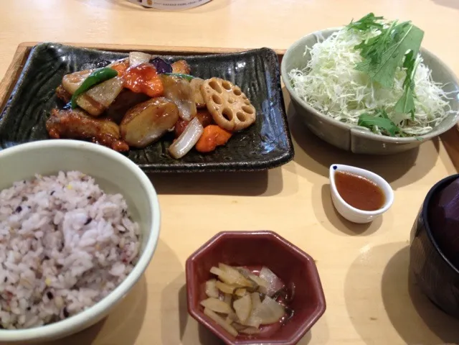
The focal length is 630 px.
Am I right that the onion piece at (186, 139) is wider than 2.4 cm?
no
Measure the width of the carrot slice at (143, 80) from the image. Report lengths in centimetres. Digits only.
2.6
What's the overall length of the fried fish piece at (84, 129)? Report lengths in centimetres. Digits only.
6.7
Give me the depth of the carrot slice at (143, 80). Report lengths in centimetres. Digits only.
51.3
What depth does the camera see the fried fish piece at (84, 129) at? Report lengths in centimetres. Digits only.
50.2
